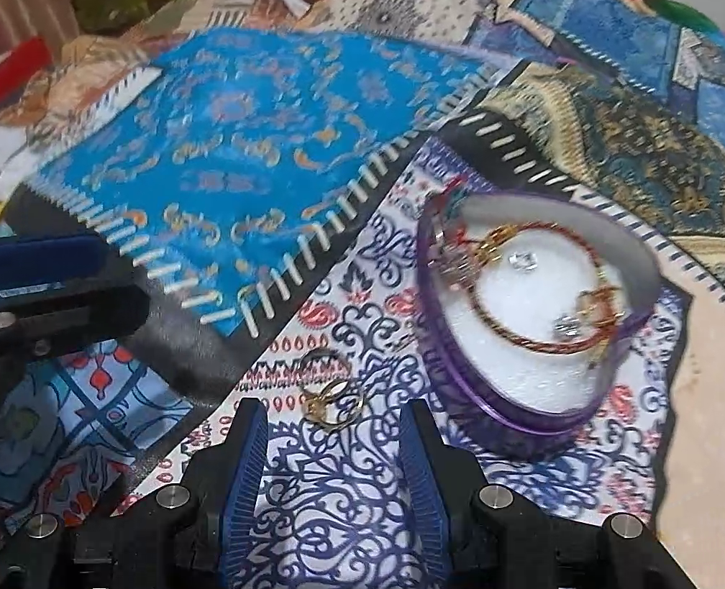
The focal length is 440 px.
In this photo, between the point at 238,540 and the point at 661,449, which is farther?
the point at 661,449

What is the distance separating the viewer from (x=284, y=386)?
167mm

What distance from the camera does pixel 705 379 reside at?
16.3 cm

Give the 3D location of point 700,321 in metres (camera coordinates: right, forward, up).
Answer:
(0.174, 0.179, -0.013)

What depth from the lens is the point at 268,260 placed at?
0.18 metres

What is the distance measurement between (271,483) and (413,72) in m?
0.27

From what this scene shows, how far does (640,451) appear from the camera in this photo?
5.41 inches

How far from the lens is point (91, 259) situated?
0.14 metres

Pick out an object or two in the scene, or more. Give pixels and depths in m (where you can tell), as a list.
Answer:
- purple heart-shaped box (493,407): 0.125 m
- patchwork bedspread (342,582): 0.113 m
- red-and-gold bangle (540,288)

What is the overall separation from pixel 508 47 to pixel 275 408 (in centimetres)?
50.1

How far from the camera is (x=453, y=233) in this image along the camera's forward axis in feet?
0.54

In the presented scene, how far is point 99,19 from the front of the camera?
1205mm

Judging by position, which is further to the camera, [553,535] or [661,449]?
[661,449]

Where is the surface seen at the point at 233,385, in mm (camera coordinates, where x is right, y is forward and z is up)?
(-49, 163, -35)

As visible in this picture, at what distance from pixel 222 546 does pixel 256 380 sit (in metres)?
0.10

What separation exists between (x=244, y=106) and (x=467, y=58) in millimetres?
160

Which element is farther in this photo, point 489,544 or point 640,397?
point 640,397

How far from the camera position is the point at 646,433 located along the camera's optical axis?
0.465 ft
